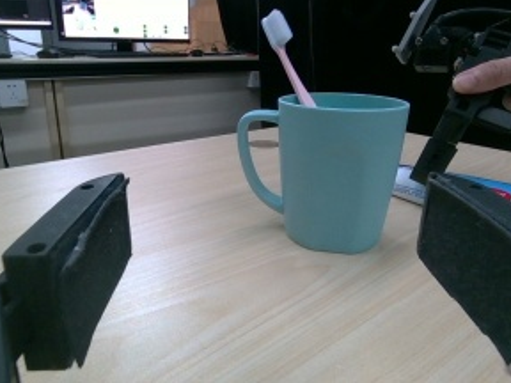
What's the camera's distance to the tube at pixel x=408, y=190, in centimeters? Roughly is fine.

The tube at pixel x=408, y=190 sits about 35 centimeters away.

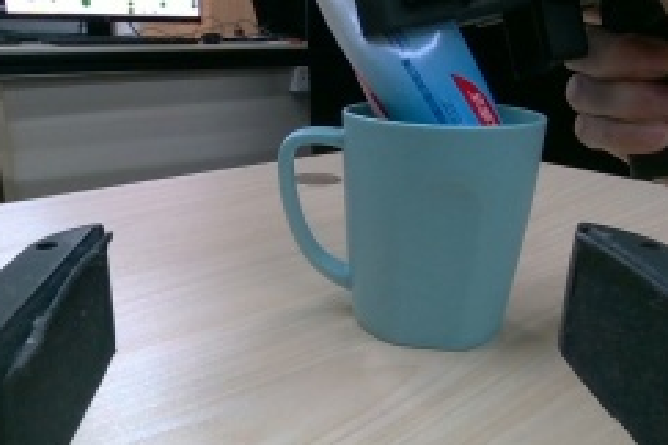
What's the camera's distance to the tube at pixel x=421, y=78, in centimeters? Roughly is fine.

The tube at pixel x=421, y=78 sits about 24 centimeters away.

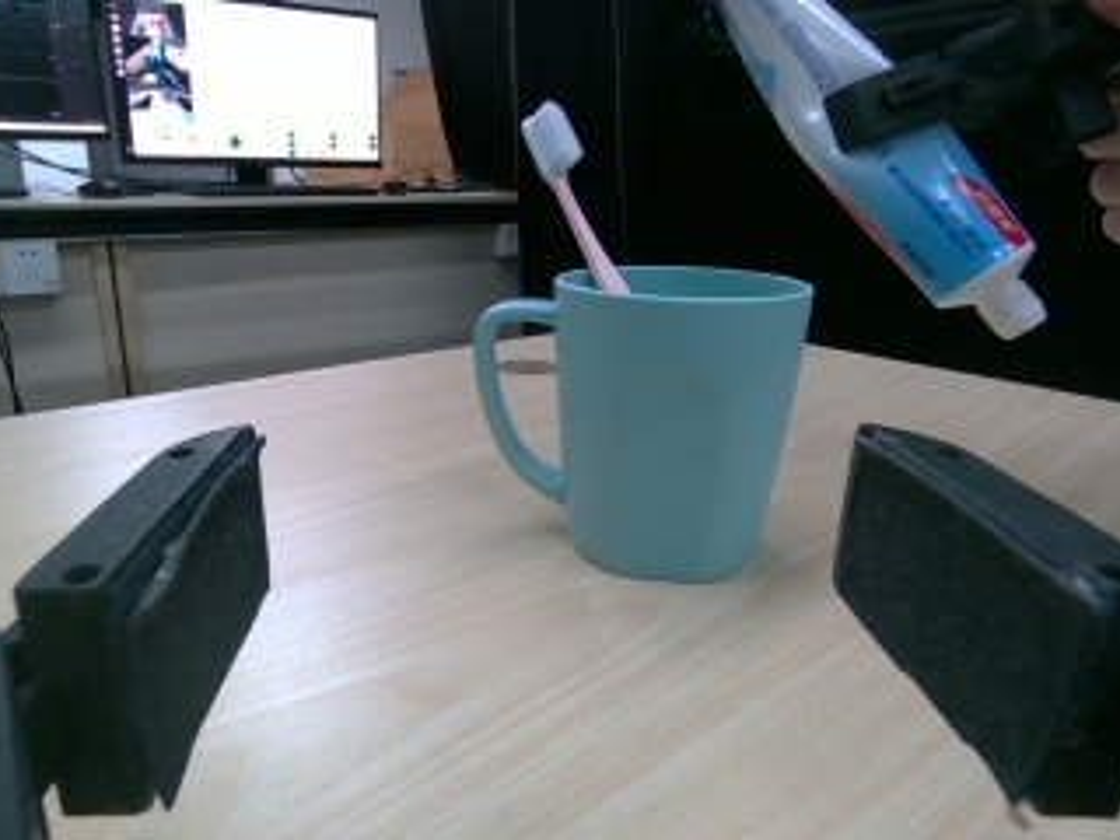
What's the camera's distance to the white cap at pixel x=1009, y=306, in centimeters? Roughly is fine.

The white cap at pixel x=1009, y=306 sits about 28 centimeters away.

